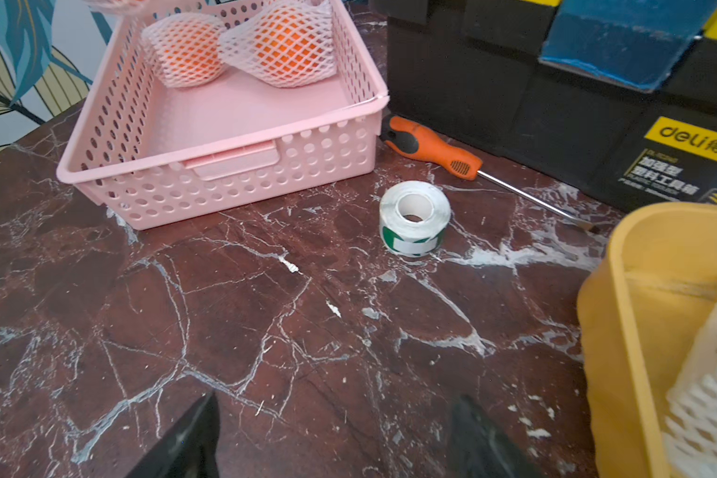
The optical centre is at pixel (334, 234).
Give the position of the tape roll in the camera frame (x right, y down, z forward), in meters. Answer: (0.071, -0.023, 0.256)
